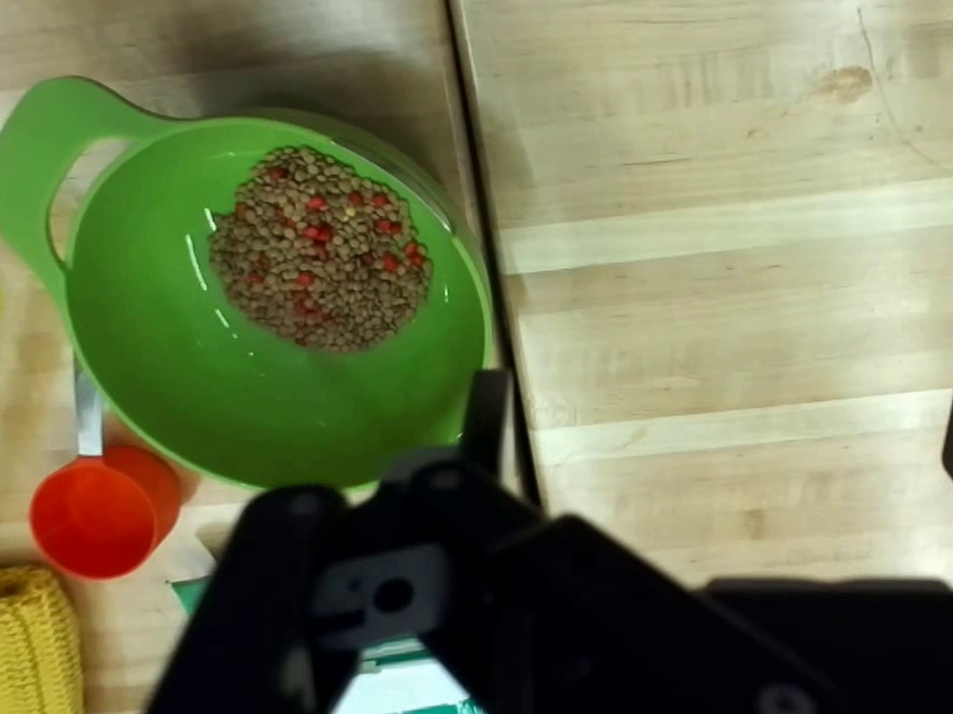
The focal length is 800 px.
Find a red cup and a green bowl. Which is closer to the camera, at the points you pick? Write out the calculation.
Red cup: pixel (103, 506), depth ~ 48.1 cm
Green bowl: pixel (271, 413), depth ~ 42.2 cm
Compare the depths: 42.2 < 48.1
Answer: green bowl
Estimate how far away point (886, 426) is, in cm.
49.0
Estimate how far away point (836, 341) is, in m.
0.460
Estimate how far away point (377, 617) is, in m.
0.113
